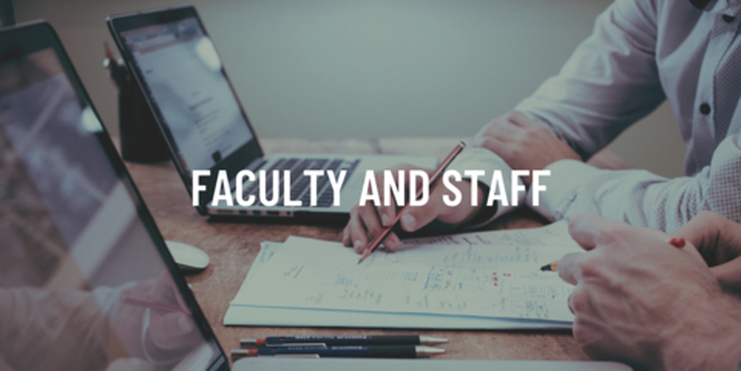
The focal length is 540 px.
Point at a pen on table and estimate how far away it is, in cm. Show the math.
Position in the image: (341, 351)
Endpoints: (232, 353), (443, 351)
Size in pixels = sqrt((443 - 232)^2 + (353 - 351)^2) = 211 px
Actual size ≈ 13.0 cm
Distance = focal length * actual size / size in pixels = 540 * 13.0 / 211 = 33.3 cm
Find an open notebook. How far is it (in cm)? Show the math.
Position in the image: (412, 285)
Endpoints: (240, 291), (567, 285)
Size in pixels = sqrt((567 - 240)^2 + (291 - 285)^2) = 327 px
Actual size ≈ 24.0 cm
Distance = focal length * actual size / size in pixels = 540 * 24.0 / 327 = 39.6 cm
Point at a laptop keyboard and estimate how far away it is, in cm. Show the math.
Position in the image: (300, 180)
Endpoints: (243, 190), (354, 170)
Size in pixels = sqrt((354 - 243)^2 + (190 - 170)^2) = 113 px
Actual size ≈ 11.8 cm
Distance = focal length * actual size / size in pixels = 540 * 11.8 / 113 = 56.4 cm
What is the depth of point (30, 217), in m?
0.24
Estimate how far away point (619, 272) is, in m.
0.34
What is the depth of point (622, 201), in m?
0.48
